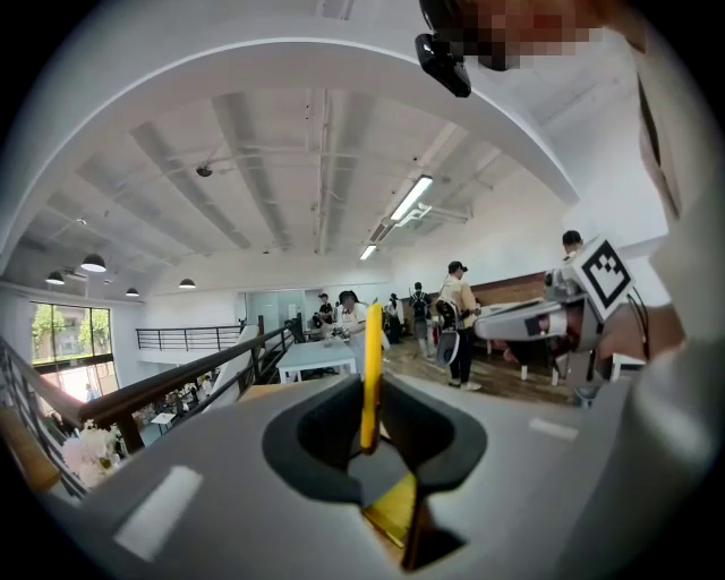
Q1. How far back from the lens is point (x=219, y=298), in centimetres? A rough figure will do.
A1. roughly 487 cm

Q2. How far back from the lens is point (x=416, y=164), in centimetres? A rough figure will do.
A2. roughly 227 cm

Q3. How far back from the lens is point (x=467, y=202), in centimetres? A rough figure will do.
A3. roughly 315 cm

Q4. How far back from the lens is point (x=417, y=161), in centimetres? A rough figure will do.
A4. roughly 235 cm

Q5. How far back from the lens is point (x=499, y=248), in centimetres? A rough figure will do.
A5. roughly 269 cm

Q6. How far back from the lens is point (x=480, y=190), in centimetres? A rough figure will do.
A6. roughly 273 cm

